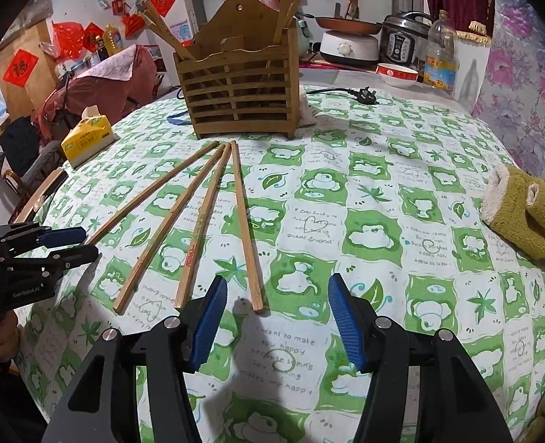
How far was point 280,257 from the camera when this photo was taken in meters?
0.15

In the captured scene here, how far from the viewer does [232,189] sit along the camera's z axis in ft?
0.67

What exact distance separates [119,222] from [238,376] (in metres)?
0.19

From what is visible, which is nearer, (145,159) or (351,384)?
(351,384)

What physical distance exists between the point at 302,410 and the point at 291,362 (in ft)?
0.09

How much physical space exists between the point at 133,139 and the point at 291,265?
0.38 metres

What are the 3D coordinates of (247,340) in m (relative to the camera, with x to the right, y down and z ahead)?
(-0.015, 0.067, 0.112)

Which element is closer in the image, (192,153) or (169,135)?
(192,153)

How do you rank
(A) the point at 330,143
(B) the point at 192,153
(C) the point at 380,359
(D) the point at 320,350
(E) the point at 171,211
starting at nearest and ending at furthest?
(C) the point at 380,359
(D) the point at 320,350
(E) the point at 171,211
(A) the point at 330,143
(B) the point at 192,153

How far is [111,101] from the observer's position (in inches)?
45.69

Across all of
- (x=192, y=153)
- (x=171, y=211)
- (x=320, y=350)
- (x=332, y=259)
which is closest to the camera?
(x=320, y=350)

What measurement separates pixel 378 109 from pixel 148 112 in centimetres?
53.5

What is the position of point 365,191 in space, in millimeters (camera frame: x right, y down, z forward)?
(80, -26, 180)

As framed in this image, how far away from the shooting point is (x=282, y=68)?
19.8 cm

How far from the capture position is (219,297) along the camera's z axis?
98 millimetres

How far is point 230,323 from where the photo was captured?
12.0 centimetres

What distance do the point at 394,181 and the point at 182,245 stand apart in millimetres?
197

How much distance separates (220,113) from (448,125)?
0.38 m

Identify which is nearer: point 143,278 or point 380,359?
point 380,359

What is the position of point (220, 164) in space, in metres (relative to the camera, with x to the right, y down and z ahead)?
(-0.056, -0.062, 0.231)

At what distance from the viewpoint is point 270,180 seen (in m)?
0.20

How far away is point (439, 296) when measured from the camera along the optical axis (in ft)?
0.36

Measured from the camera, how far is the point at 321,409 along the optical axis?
0.08m
